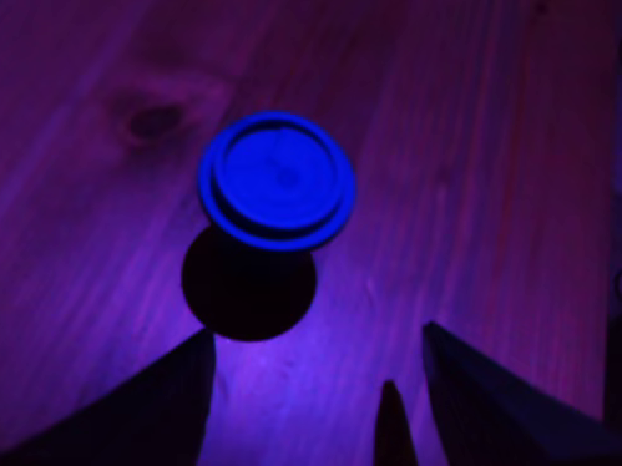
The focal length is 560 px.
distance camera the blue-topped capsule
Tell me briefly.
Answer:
Depth: 12.7 centimetres.
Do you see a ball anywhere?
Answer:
nope
